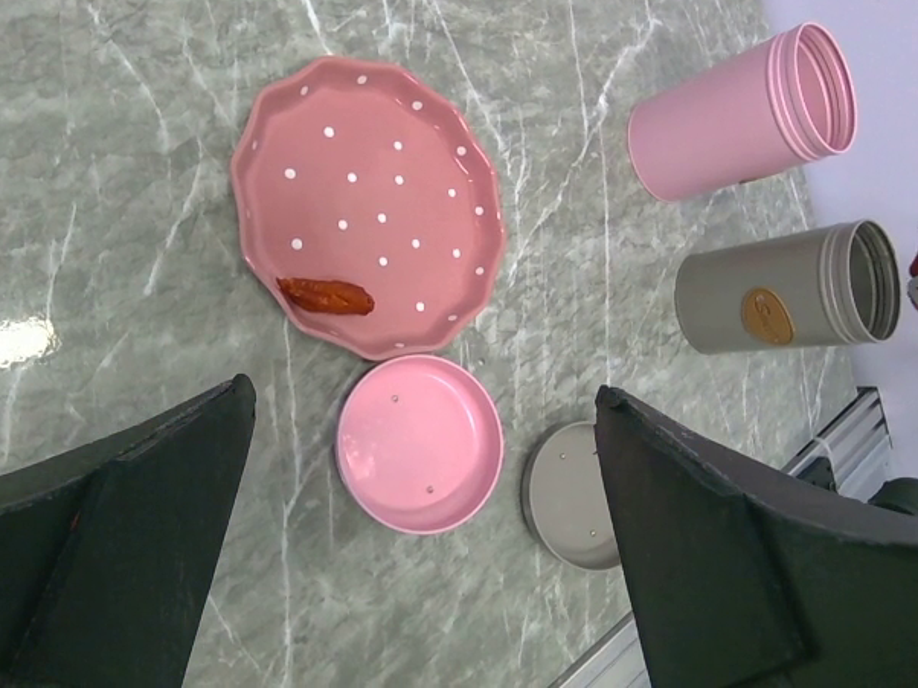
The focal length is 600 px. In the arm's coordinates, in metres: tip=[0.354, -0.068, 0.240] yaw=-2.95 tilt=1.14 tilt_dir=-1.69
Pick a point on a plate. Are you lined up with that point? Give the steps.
Plate: at (365, 177)
Where the gripper would land, going straight down: (214, 409)
Offset right in the image ≈ 0.083 m
Offset up in the image ≈ 0.154 m
Image right, in the arm's axes = (cos(yaw), sin(yaw)) = (cos(-2.95), sin(-2.95)) = (-0.982, -0.190)
Image up, in the arm's axes = (-sin(yaw), cos(yaw)) = (0.190, -0.982)
Move = offset right * image right + offset up * image up = 0.083 * (-0.982, -0.190) + 0.154 * (0.190, -0.982) = (-0.052, -0.167) m
Target = tip + move = (0.354, -0.068) + (-0.052, -0.167) = (0.302, -0.235) m
Length of the move = sqrt((-0.052)^2 + (-0.167)^2) = 0.175 m
Lined up (within 0.02 m)? 0.175 >= 0.02, so no
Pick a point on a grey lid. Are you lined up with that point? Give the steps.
Grey lid: at (564, 504)
Where the gripper would land, going straight down: (214, 409)
Offset right in the image ≈ 0.269 m
Offset up in the image ≈ -0.067 m
Image right, in the arm's axes = (cos(yaw), sin(yaw)) = (cos(-2.95), sin(-2.95)) = (-0.982, -0.190)
Image up, in the arm's axes = (-sin(yaw), cos(yaw)) = (0.190, -0.982)
Move = offset right * image right + offset up * image up = 0.269 * (-0.982, -0.190) + (-0.067) * (0.190, -0.982) = (-0.277, 0.015) m
Target = tip + move = (0.354, -0.068) + (-0.277, 0.015) = (0.077, -0.053) m
Length of the move = sqrt((-0.277)^2 + 0.015^2) = 0.277 m
Lined up (within 0.02 m)? 0.277 >= 0.02, so no
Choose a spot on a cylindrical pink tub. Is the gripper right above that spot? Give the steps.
Cylindrical pink tub: at (769, 112)
Where the gripper would land, going straight down: (214, 409)
Offset right in the image ≈ 0.367 m
Offset up in the image ≈ 0.236 m
Image right, in the arm's axes = (cos(yaw), sin(yaw)) = (cos(-2.95), sin(-2.95)) = (-0.982, -0.190)
Image up, in the arm's axes = (-sin(yaw), cos(yaw)) = (0.190, -0.982)
Move = offset right * image right + offset up * image up = 0.367 * (-0.982, -0.190) + 0.236 * (0.190, -0.982) = (-0.316, -0.301) m
Target = tip + move = (0.354, -0.068) + (-0.316, -0.301) = (0.038, -0.369) m
Length of the move = sqrt((-0.316)^2 + (-0.301)^2) = 0.436 m
Lined up (within 0.02 m)? 0.436 >= 0.02, so no
